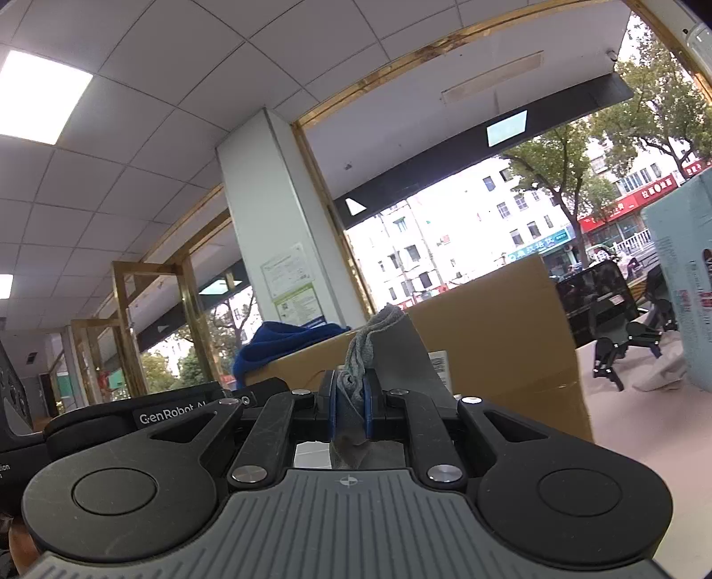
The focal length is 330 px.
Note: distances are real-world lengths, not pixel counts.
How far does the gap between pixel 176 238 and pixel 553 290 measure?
3390mm

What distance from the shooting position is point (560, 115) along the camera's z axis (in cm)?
279.5

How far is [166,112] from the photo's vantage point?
61.55 inches

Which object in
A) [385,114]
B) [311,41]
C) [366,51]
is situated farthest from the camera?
[385,114]

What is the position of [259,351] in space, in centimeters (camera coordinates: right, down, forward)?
(-11.5, 7.0, 42.8)

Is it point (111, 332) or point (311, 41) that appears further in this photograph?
point (111, 332)

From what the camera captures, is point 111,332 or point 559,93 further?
point 111,332

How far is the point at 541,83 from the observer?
254.3 centimetres

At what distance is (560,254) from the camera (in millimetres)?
3255

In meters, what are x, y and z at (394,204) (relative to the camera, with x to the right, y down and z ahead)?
(0.563, -1.094, 3.760)

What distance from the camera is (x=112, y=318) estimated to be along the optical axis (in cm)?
354.8

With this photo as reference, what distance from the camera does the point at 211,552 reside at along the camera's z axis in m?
0.035

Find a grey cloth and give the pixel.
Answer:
[356,356]

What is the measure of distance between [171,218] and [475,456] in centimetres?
324.9

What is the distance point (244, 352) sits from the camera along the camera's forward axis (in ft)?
1.374

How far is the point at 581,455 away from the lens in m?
0.052

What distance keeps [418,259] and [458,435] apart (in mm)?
3869

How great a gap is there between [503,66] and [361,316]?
260.4 cm
